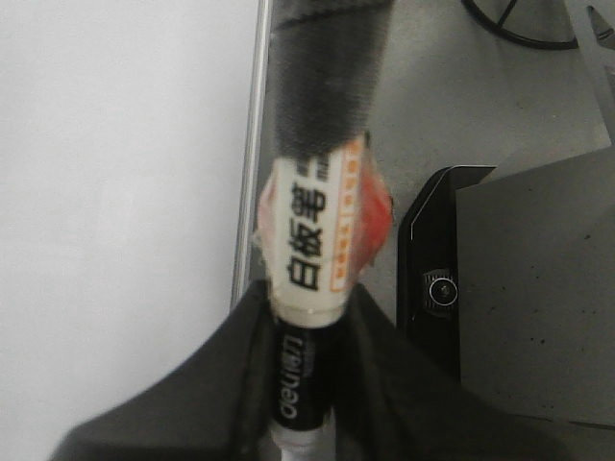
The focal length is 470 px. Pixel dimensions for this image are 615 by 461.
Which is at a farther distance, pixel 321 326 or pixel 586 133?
pixel 586 133

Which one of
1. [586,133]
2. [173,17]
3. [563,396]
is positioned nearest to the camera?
[173,17]

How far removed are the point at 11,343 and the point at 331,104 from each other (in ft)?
0.860

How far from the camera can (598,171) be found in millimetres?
540

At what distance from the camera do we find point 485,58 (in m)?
1.276

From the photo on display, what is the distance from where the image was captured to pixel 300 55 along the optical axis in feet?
0.257

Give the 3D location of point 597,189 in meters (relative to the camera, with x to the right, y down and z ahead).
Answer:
(0.327, -0.022, 0.538)

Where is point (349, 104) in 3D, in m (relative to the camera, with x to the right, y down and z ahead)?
(0.007, -0.018, 0.080)

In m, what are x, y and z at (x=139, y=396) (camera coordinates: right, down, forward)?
(-0.025, 0.027, 0.070)

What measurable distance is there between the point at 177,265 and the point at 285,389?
0.259 metres

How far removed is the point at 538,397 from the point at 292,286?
628mm

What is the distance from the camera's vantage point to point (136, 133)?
0.327 metres

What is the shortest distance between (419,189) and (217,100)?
890 mm

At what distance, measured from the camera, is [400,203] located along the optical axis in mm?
1198

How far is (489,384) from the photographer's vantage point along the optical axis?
735mm

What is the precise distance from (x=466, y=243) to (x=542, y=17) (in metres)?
0.797

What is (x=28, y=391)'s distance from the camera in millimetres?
265

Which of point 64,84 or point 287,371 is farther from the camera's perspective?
point 64,84

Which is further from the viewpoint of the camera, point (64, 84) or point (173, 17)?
point (173, 17)

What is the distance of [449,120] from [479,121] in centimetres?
7.8

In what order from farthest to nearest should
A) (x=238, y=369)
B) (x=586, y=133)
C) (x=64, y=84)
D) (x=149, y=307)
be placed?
(x=586, y=133) > (x=149, y=307) > (x=64, y=84) > (x=238, y=369)

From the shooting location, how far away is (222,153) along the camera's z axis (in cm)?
38.9

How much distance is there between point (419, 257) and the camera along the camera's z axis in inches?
40.58
